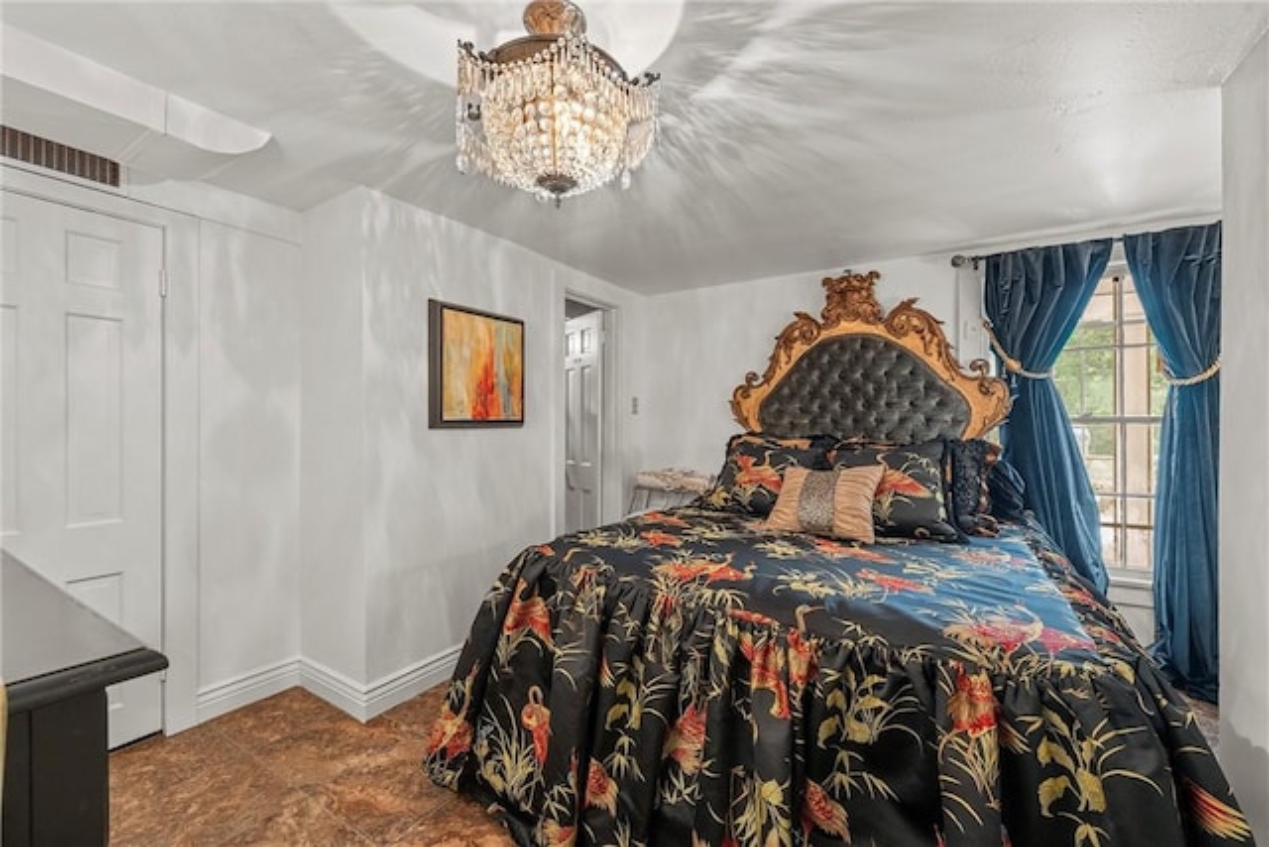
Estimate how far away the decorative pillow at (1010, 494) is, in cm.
282.8
